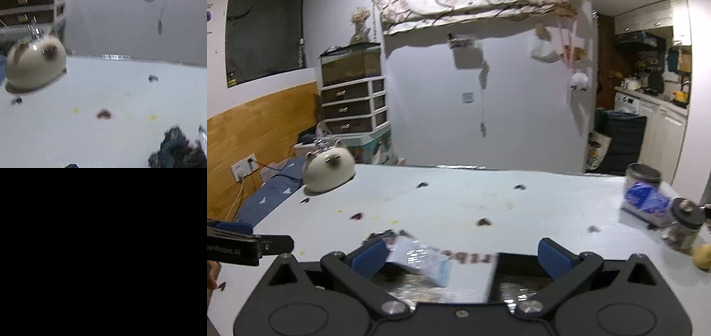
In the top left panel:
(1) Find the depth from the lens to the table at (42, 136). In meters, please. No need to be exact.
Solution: about 0.39 meters
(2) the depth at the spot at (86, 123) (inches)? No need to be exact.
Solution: about 16 inches
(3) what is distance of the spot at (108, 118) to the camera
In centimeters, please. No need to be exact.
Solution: about 43 centimeters
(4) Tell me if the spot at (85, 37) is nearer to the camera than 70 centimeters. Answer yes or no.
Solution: no
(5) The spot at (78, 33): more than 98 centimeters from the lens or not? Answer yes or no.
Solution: yes
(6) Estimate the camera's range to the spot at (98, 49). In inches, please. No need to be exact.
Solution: about 51 inches
